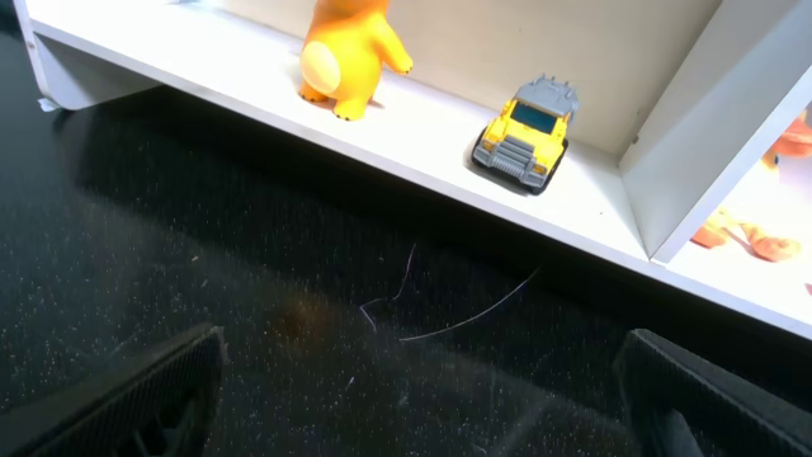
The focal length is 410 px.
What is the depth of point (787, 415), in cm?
6.1
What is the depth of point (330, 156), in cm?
46.4
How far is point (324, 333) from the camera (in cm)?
28.1
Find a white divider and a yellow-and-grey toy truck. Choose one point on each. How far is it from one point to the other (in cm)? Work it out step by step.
White divider: at (704, 121), depth: about 28.9 cm
Yellow-and-grey toy truck: at (527, 127), depth: about 29.6 cm
Difference across the image: about 12.5 cm
Depth difference = 29.6 - 28.9 = 0.7 cm
Total distance = sqrt(difference across the image^2 + depth difference^2) = sqrt(12.5^2 + 0.7^2) = 12.5 cm
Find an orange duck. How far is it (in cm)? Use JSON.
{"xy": [345, 57], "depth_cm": 30.5}
